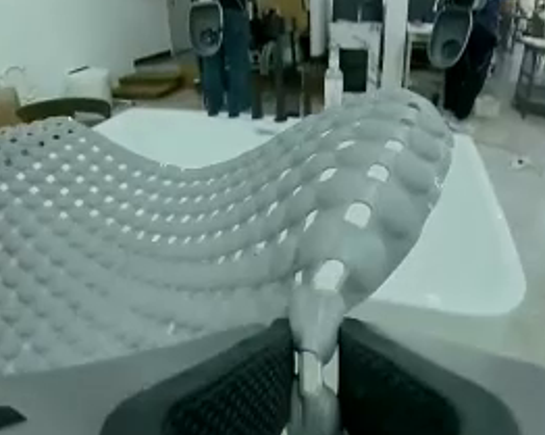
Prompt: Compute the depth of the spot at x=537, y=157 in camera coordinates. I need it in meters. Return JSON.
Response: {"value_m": 1.783}

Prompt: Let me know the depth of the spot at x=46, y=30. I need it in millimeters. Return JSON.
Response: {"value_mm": 2746}

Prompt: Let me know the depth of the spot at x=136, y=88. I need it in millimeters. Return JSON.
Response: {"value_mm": 3611}

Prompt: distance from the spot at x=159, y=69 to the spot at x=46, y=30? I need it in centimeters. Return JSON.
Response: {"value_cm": 151.0}

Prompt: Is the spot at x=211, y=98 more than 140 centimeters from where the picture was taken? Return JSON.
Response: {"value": true}

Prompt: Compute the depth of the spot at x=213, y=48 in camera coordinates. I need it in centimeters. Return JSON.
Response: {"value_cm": 242.7}

